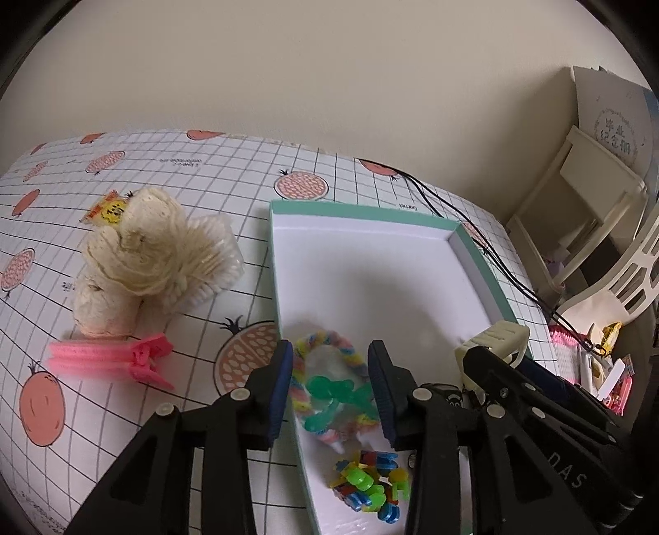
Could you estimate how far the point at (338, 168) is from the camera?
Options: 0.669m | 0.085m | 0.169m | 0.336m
0.336m
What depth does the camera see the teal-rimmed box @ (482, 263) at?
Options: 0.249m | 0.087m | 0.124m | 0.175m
0.249m
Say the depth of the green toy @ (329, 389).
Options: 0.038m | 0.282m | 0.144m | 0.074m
0.144m
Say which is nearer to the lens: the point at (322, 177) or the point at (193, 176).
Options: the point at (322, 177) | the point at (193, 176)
the point at (193, 176)
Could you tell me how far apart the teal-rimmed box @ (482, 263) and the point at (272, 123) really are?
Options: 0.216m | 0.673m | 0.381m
0.381m
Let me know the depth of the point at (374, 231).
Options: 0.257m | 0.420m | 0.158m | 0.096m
0.257m
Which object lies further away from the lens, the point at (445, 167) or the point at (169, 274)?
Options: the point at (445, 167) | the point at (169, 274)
the point at (445, 167)
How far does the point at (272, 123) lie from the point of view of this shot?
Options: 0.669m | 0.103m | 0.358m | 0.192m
0.358m
